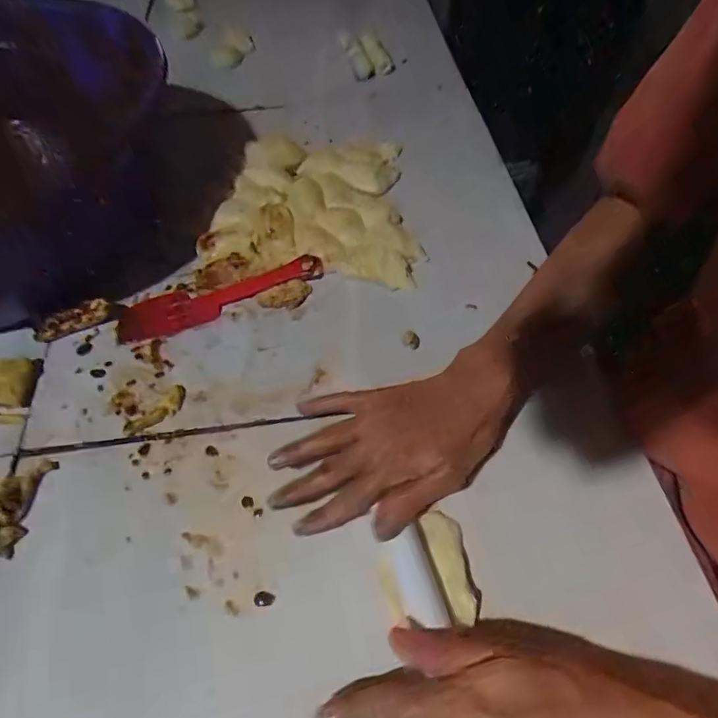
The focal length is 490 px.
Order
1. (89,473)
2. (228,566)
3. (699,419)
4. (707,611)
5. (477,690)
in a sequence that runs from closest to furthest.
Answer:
1. (477,690)
2. (699,419)
3. (228,566)
4. (89,473)
5. (707,611)

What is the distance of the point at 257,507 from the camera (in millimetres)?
367

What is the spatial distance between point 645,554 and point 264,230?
2.116 ft

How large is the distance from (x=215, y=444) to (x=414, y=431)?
17.2cm

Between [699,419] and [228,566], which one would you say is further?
[228,566]

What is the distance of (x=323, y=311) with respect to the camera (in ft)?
1.556

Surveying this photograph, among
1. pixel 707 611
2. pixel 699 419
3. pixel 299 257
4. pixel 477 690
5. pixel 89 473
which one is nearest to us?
pixel 477 690

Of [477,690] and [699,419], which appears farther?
[699,419]

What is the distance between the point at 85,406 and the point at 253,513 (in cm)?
18.7

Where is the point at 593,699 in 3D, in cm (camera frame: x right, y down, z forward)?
(11.8, 17.2, 24.5)

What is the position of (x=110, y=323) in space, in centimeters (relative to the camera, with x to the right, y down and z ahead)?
(-24.2, -3.4, 47.2)

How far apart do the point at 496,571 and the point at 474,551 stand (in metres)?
0.038

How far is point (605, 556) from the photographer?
2.201ft

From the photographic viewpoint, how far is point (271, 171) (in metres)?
0.557

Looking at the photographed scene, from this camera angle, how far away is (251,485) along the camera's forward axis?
377 millimetres

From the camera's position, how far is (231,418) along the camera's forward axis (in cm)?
41.2

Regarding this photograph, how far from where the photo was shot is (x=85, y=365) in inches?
17.62

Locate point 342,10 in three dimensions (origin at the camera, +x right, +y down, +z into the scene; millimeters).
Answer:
(-21, -445, 620)

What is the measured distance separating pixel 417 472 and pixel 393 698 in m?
0.126

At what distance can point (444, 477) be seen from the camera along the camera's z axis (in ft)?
1.055

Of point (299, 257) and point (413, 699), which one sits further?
point (299, 257)

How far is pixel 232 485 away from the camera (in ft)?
1.240

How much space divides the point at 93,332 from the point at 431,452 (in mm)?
346
